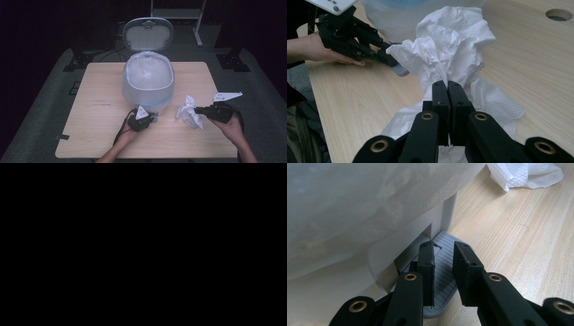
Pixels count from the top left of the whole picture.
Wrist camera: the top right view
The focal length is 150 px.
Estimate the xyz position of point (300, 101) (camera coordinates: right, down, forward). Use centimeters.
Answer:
(-44.1, 6.6, 49.6)

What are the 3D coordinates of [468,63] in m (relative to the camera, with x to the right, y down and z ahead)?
(0.032, -0.015, 0.126)

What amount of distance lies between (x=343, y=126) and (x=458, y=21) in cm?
24.2

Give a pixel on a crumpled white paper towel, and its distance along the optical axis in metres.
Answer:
[449, 47], 0.123 metres

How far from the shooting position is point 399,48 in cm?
13.2

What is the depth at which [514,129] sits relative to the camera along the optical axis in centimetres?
19.9

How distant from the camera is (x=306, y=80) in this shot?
1319 millimetres

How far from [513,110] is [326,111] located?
1.017 ft

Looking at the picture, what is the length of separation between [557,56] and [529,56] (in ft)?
0.143

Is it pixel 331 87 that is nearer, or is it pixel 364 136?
pixel 364 136

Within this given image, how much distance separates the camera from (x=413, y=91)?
0.870ft

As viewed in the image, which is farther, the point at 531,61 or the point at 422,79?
the point at 531,61

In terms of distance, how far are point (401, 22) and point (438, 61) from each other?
0.105 meters

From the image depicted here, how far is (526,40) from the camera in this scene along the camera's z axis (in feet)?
0.960

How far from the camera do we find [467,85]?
0.468 ft

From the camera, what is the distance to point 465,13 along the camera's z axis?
142 mm

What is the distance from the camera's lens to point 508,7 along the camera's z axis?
370mm
